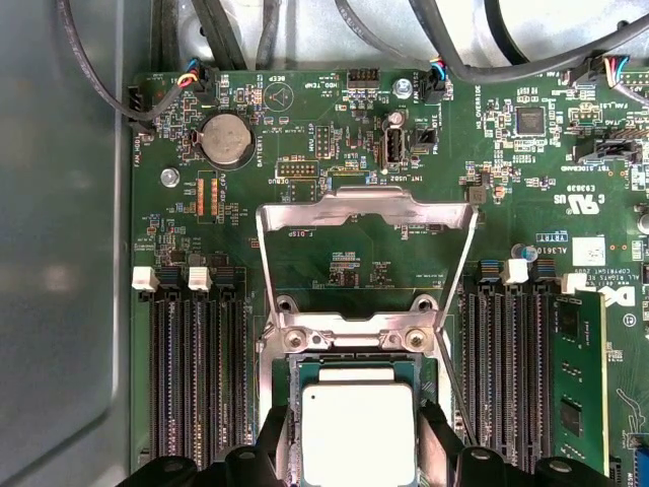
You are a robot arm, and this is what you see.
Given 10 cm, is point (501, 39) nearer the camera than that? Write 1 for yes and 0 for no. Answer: 0
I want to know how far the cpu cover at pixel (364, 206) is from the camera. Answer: approx. 16.1 cm
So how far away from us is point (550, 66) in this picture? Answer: approx. 15.4 cm
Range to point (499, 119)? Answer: approx. 16.1 cm
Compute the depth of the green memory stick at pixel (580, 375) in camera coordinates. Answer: approx. 13.6 cm
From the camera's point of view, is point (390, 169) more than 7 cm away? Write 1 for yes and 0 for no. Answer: 1
